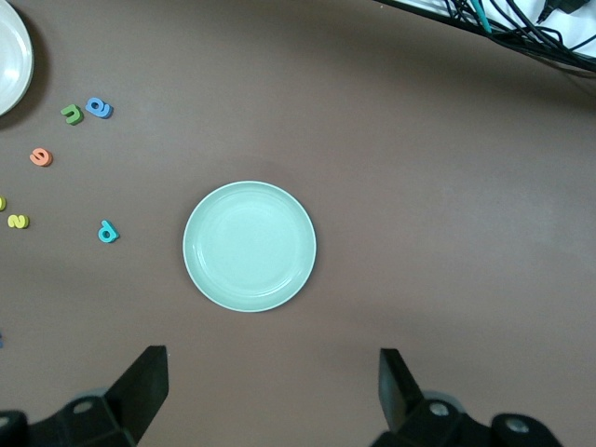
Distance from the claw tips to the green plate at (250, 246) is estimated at 40 cm.
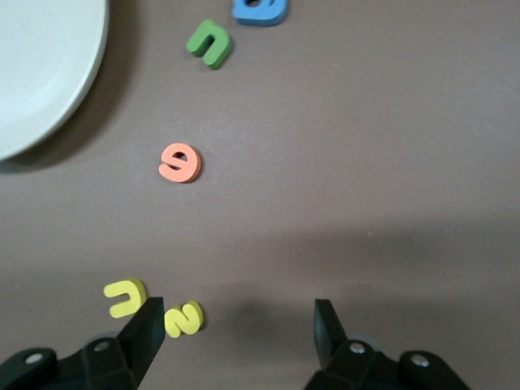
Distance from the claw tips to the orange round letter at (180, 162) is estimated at 10 cm.
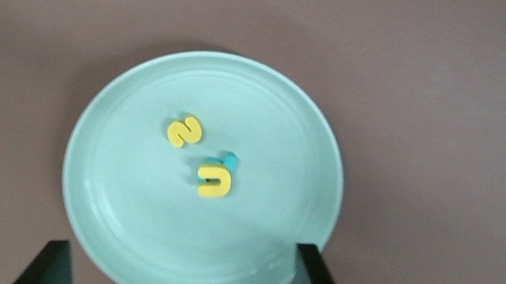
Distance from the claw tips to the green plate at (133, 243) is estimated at 20 cm.
